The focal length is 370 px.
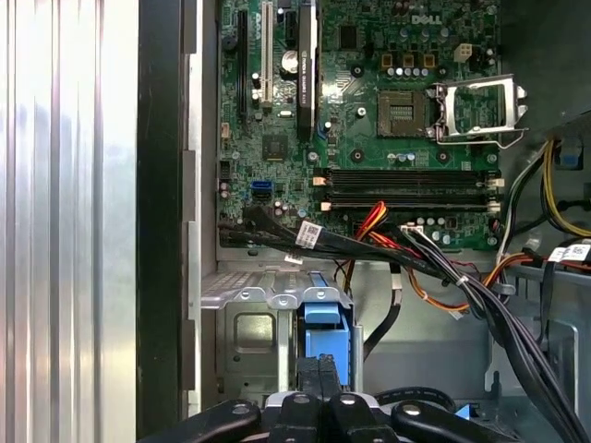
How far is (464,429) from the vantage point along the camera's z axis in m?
0.099

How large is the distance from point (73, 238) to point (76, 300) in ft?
0.185

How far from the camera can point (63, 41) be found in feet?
1.085

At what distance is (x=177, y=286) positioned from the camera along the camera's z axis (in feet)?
0.522

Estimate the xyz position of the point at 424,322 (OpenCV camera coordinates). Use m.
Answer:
(0.119, 0.089, 0.334)

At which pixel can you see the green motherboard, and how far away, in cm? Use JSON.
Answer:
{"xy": [369, 111], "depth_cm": 31.8}

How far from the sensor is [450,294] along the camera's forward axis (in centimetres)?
33.2

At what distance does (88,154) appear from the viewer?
33.1 centimetres

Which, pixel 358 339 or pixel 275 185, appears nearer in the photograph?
pixel 358 339

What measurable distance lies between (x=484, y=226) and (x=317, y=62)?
0.200 metres

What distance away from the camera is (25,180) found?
32.9cm

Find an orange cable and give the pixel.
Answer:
[431, 301]

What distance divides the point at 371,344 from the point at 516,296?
0.121 m

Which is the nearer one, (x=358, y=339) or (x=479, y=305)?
(x=358, y=339)

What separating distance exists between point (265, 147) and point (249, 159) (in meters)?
0.017

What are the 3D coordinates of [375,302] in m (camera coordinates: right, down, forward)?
(0.074, 0.070, 0.333)

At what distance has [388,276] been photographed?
33.3cm

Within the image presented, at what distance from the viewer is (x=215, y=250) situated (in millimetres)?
320
